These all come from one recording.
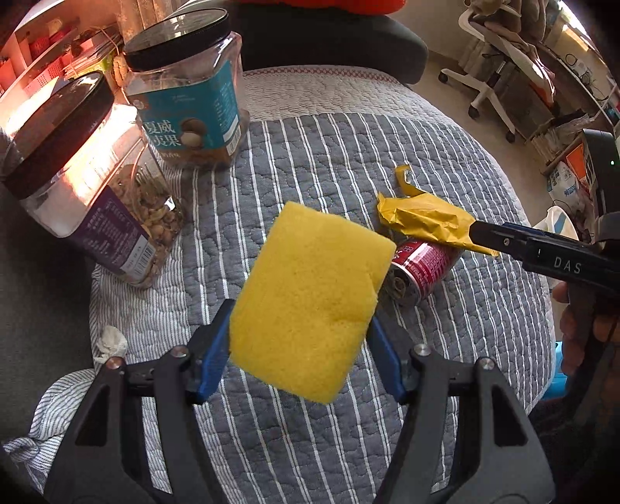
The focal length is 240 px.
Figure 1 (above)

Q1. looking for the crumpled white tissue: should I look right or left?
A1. left

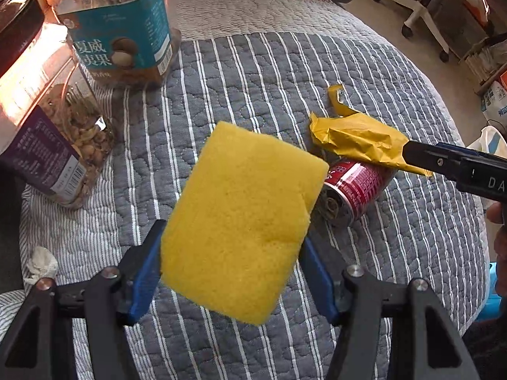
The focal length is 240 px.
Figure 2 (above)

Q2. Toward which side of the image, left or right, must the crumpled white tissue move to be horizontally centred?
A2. right

